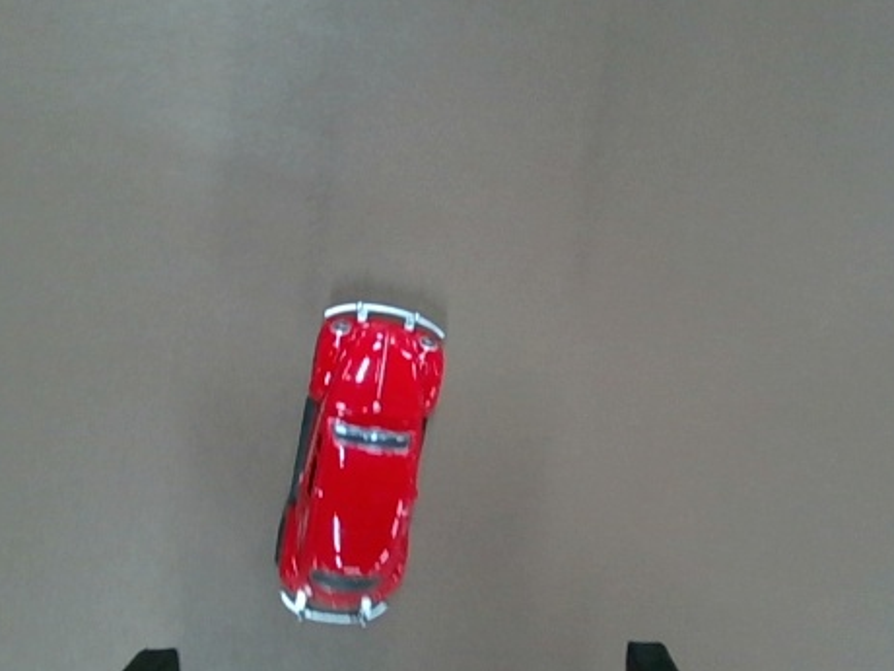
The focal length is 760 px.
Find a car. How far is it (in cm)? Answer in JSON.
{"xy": [378, 368], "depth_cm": 25.2}
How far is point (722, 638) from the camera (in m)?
0.328
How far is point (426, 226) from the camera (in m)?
0.277
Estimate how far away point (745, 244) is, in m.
0.304
